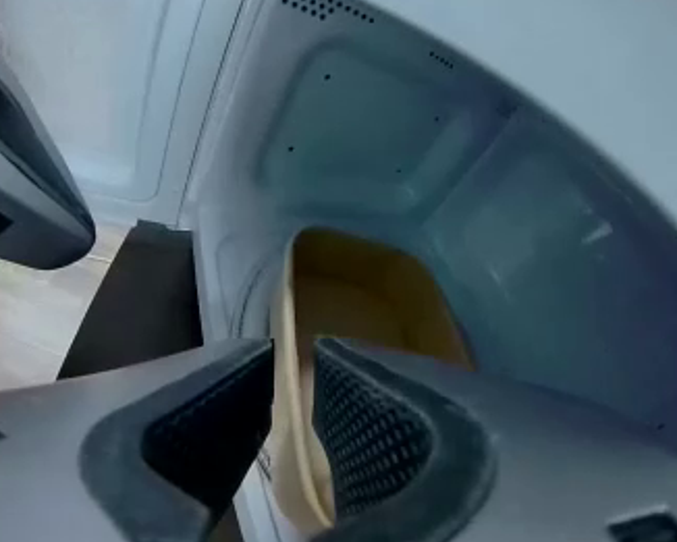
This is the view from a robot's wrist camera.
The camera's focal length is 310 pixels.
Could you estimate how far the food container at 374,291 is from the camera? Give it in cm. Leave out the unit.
23.8
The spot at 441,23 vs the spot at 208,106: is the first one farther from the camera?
no
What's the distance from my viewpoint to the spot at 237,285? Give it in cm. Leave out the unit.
20.1
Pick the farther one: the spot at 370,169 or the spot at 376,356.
spot at 370,169
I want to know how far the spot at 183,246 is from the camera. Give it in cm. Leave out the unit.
24.7
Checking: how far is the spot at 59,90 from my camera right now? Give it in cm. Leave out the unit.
12.3
